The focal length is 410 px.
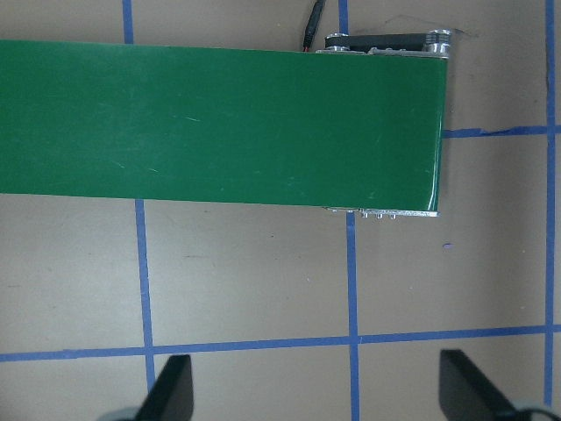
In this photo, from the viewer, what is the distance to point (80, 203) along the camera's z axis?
46.6 cm

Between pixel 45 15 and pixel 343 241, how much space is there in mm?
422

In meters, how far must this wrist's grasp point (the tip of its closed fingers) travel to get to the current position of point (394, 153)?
0.28

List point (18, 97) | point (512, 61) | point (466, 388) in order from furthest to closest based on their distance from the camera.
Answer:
point (512, 61), point (18, 97), point (466, 388)

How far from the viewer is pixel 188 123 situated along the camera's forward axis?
39.4cm

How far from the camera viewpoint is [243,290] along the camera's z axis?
0.48 m

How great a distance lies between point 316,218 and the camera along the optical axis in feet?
1.55

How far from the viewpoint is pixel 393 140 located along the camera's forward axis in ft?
1.31

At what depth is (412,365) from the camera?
19.26 inches

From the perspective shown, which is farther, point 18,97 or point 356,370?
point 356,370

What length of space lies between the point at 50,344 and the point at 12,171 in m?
0.21

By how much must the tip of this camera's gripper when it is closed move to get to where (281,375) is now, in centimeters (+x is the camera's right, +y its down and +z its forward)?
(-1.6, 14.2, 32.8)

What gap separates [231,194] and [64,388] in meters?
0.33

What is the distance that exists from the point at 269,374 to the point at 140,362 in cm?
15.5

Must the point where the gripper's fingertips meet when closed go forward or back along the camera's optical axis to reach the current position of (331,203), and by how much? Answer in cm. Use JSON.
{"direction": "forward", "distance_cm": 24.0}

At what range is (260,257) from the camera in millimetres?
475

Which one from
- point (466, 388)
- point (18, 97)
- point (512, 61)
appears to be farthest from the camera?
point (512, 61)

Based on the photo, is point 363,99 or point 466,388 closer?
point 466,388

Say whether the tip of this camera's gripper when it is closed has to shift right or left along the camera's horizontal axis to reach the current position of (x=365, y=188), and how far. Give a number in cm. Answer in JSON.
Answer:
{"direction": "right", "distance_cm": 6.8}

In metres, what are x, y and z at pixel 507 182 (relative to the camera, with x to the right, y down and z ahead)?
(0.259, -0.029, 0.474)

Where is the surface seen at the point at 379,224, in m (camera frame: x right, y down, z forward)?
(0.109, 0.019, 0.475)

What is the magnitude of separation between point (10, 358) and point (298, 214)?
15.13 inches

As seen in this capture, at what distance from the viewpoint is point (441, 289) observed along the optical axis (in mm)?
483

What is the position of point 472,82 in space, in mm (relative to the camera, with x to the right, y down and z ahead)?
(215, -144, 464)

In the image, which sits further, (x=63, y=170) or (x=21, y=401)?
(x=21, y=401)

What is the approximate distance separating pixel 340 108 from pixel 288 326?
0.26 m

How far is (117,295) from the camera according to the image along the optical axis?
0.48m
